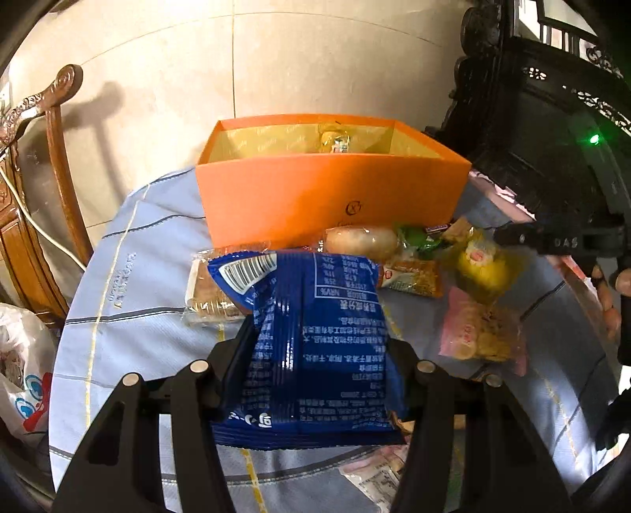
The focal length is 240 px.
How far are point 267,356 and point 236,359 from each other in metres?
0.014

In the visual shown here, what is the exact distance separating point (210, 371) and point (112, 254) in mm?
326

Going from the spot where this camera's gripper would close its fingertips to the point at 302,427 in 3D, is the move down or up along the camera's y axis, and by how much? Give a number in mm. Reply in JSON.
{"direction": "down", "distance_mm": 27}

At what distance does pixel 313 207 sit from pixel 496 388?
228mm

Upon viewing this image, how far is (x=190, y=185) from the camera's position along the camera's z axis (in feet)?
1.275

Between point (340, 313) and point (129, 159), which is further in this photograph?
point (129, 159)

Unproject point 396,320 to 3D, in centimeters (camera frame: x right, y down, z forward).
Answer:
(8.3, 5.9, 22.5)

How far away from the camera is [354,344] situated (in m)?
0.093

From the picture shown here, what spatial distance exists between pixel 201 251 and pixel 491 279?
335mm

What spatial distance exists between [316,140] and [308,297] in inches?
15.02

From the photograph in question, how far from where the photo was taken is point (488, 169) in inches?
16.93

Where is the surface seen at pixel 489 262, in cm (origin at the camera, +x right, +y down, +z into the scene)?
(18.9, 0.1, 20.9)

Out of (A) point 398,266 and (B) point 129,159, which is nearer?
(A) point 398,266

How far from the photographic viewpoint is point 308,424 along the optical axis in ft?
0.244

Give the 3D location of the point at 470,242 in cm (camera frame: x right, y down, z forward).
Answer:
(18.0, -2.1, 23.5)

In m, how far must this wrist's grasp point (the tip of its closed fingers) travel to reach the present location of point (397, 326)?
0.125

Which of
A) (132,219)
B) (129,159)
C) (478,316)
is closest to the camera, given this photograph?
(478,316)

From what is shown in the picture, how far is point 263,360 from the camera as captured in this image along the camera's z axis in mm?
88

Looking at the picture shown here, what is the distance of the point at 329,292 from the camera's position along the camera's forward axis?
0.347ft

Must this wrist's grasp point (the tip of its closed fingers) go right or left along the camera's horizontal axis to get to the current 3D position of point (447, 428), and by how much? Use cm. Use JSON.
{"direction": "right", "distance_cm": 3.6}

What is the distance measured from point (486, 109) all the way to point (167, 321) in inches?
28.42

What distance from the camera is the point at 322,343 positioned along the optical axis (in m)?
0.092

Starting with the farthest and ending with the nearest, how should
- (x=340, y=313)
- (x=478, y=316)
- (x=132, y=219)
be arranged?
(x=132, y=219)
(x=478, y=316)
(x=340, y=313)

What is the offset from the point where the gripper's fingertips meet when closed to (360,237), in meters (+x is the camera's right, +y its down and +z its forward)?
(0.046, -0.057, 0.101)

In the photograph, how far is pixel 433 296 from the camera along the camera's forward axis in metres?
0.239

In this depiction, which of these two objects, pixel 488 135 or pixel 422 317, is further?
pixel 488 135

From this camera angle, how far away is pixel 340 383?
0.084 meters
